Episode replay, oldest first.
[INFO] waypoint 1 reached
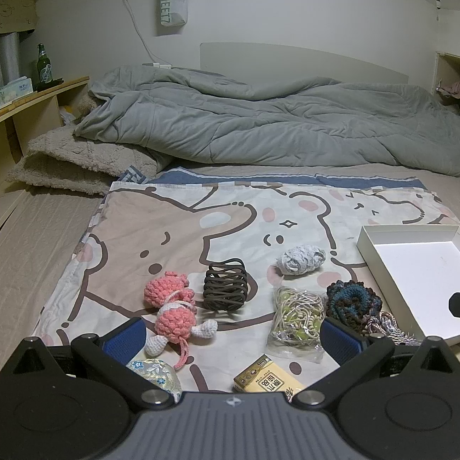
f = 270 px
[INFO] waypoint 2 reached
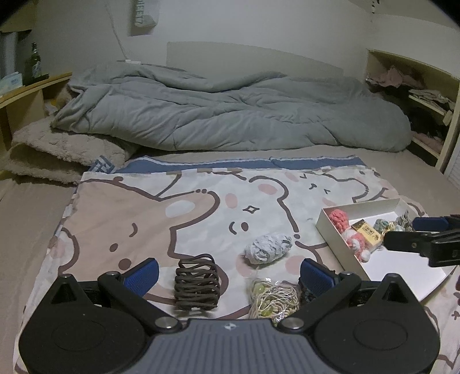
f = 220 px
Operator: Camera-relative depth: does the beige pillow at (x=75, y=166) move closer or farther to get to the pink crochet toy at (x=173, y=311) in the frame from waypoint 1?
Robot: closer
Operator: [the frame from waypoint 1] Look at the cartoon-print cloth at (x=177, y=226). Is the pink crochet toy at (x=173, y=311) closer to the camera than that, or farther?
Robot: closer
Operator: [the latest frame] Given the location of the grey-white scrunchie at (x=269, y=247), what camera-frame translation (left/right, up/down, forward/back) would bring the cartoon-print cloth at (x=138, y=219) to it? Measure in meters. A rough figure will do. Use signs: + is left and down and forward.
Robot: (-0.25, 0.04, -0.08)
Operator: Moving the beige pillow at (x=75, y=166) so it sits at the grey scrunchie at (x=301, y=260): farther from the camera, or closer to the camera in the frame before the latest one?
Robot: closer
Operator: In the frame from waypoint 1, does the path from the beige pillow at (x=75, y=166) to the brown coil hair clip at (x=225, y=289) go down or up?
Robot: down
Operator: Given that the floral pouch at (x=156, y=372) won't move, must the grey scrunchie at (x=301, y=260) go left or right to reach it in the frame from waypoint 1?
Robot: left
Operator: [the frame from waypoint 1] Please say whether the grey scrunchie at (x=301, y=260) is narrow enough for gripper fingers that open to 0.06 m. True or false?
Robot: True.
